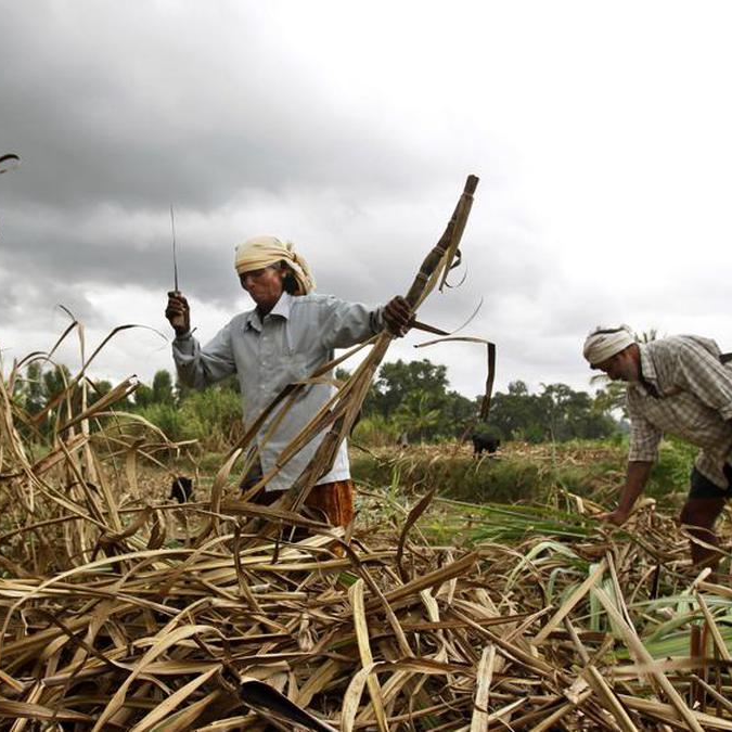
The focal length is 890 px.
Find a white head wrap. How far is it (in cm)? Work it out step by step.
Pixel: (271, 256)
Edge pixels: (236, 246), (315, 278)
Size in pixels = √((315 − 236)² + (278 − 246)²) = 85 px
Real size ≈ 29.6 cm
Depth = focal length × real size ÷ size in pixels = 890 × 29.6 ÷ 85 = 309.9 cm
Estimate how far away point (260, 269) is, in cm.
308.5
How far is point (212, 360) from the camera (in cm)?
331.7
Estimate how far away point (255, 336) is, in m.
3.232
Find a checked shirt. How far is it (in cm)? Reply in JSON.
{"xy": [702, 406], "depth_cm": 334.7}
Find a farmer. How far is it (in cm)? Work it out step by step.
Pixel: (283, 361)
Edge pixels: (259, 235), (330, 523)
Size in pixels = √((330 − 259)² + (523 − 235)²) = 297 px
Real size ≈ 103.5 cm
Depth = focal length × real size ÷ size in pixels = 890 × 103.5 ÷ 297 = 310.2 cm
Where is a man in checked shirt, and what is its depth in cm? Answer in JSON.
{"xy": [709, 425], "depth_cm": 336.0}
